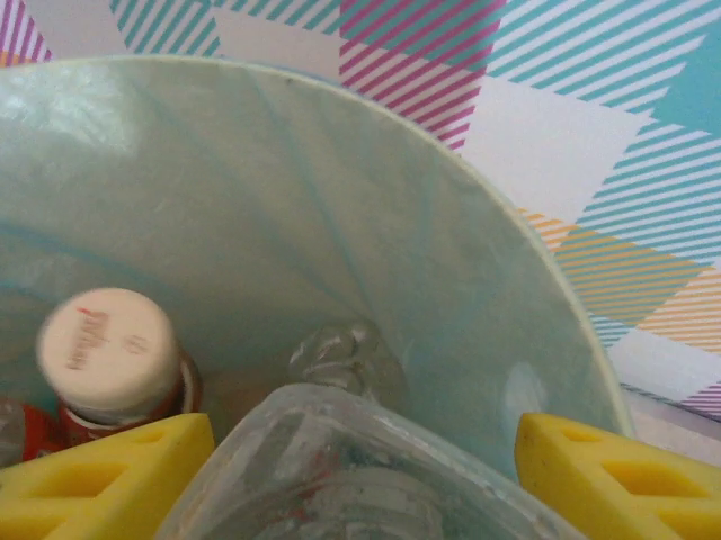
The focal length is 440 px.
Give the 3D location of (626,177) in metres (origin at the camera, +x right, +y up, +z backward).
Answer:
(0.161, 0.056, -0.260)

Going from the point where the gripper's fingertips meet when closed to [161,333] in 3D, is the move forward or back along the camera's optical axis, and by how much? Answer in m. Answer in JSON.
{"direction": "forward", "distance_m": 0.029}

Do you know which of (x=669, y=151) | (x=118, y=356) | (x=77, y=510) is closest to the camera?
(x=77, y=510)

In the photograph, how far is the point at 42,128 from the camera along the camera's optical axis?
16.0cm

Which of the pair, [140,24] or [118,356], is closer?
[118,356]

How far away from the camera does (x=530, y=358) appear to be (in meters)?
0.131

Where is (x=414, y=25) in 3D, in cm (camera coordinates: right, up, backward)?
(3.2, 13.3, -23.8)

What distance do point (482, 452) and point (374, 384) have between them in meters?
0.072

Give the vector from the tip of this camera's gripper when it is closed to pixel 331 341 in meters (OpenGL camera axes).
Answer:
(-0.013, 0.000, -0.131)

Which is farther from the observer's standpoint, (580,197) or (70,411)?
(580,197)

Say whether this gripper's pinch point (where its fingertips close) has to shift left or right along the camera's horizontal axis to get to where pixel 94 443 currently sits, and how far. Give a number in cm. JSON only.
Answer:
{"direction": "left", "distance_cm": 4.6}

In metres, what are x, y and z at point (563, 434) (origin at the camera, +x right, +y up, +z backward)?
(0.037, -0.029, -0.079)

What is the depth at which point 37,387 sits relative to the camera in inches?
7.78

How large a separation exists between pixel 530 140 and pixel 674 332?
0.691 ft

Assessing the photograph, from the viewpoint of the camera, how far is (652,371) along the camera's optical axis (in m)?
0.395

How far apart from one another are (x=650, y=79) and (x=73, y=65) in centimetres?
25.3

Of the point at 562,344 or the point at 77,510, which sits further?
the point at 562,344

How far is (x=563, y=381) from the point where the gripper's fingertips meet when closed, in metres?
0.059

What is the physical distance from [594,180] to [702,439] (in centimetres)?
28.7

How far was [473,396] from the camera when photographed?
0.540ft

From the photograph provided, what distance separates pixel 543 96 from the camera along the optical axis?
0.792ft

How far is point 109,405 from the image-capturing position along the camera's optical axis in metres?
0.113

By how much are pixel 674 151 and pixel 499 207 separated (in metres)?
0.176

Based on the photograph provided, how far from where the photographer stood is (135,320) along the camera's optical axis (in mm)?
120

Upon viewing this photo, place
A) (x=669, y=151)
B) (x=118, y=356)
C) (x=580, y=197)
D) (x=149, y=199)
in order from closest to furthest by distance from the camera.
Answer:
(x=118, y=356) → (x=149, y=199) → (x=669, y=151) → (x=580, y=197)

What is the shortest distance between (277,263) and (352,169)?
66 mm

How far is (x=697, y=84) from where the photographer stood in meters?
0.209
